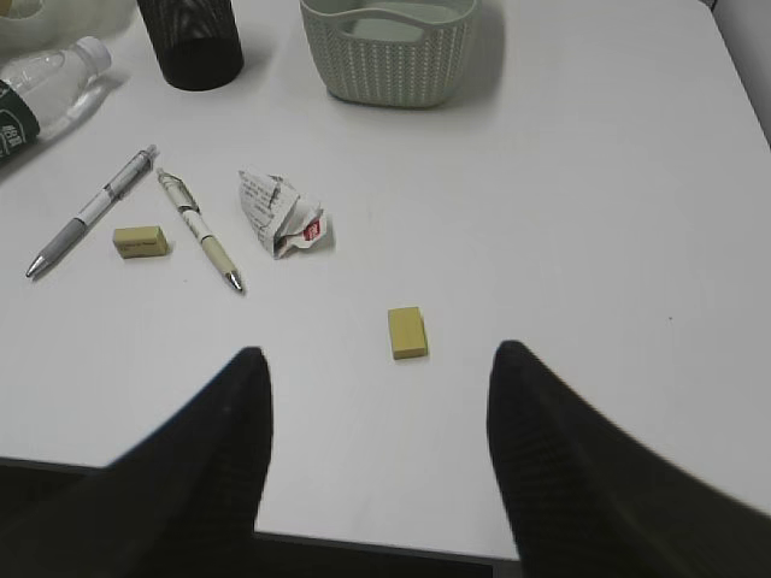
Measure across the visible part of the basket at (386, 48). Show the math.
Physical size ~ 13.4 cm
Edge pixels: (312, 54), (470, 54)
Size in pixels = 470 - 312 = 158 px
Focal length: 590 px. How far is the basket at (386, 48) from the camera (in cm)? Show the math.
Distance = focal length * physical size / size in pixels = 590 * 13.4 / 158 = 50.0 cm
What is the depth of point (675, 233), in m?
0.435
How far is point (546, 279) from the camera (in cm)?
41.2
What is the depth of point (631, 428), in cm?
34.6
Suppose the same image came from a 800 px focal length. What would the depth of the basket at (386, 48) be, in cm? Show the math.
Distance = focal length * physical size / size in pixels = 800 * 13.4 / 158 = 67.8 cm
